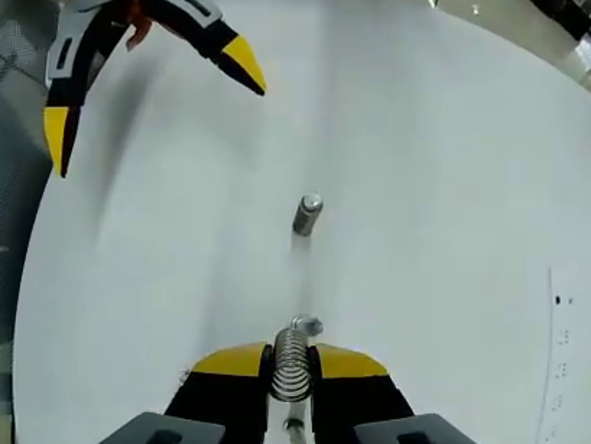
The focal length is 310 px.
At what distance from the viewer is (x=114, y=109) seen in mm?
270

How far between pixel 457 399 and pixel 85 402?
32.5 centimetres

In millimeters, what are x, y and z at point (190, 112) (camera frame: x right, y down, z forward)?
(-104, -109, 276)

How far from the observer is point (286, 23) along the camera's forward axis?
0.337 meters

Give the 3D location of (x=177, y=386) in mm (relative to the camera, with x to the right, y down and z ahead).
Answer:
(-90, 128, 199)

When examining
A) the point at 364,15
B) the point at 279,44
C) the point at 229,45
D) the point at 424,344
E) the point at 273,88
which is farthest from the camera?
the point at 364,15

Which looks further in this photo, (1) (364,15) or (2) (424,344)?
(1) (364,15)

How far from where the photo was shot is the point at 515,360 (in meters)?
0.231

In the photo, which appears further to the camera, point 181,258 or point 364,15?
point 364,15

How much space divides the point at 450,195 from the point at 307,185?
0.146 metres

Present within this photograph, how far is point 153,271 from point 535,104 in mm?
577

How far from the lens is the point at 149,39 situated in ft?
1.011

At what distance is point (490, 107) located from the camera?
33.5 cm

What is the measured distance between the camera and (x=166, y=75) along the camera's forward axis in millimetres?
290

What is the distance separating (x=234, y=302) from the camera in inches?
8.90

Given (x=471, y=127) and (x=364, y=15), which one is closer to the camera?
(x=471, y=127)

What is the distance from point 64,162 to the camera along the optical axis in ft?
0.523

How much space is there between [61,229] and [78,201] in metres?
0.032

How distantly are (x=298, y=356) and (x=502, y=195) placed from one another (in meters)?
0.304

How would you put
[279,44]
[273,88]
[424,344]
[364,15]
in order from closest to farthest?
[424,344] < [273,88] < [279,44] < [364,15]

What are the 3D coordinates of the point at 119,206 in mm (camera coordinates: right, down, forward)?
(-156, -13, 238)

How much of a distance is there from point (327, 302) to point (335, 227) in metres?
0.063

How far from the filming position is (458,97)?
1.081ft
